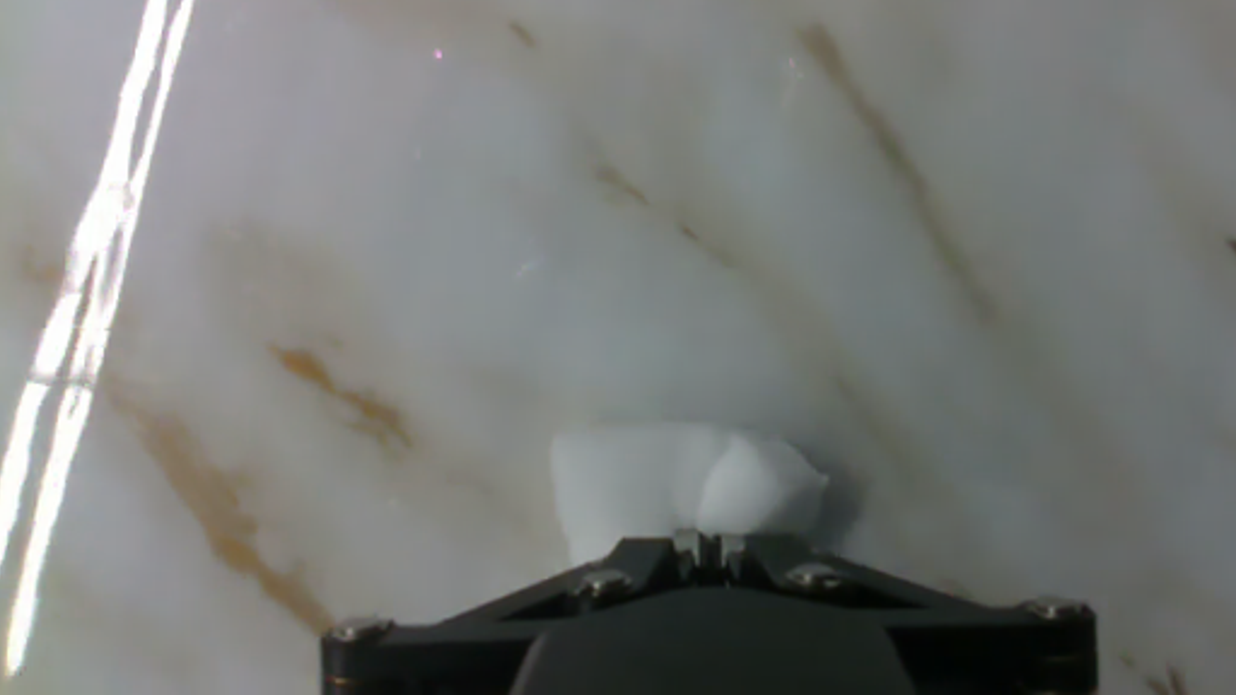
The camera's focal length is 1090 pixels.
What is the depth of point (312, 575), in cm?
27.8
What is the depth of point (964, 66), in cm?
27.0
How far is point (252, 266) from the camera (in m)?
0.283
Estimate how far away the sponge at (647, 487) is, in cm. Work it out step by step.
True size: about 6.3 cm
Edge pixels: (555, 500), (809, 465)
Size in pixels = sqrt((809 - 555)^2 + (500 - 465)^2) = 256 px
Distance from the camera = focal length * true size / size in pixels = 1090 * 6.3 / 256 = 26.8 cm
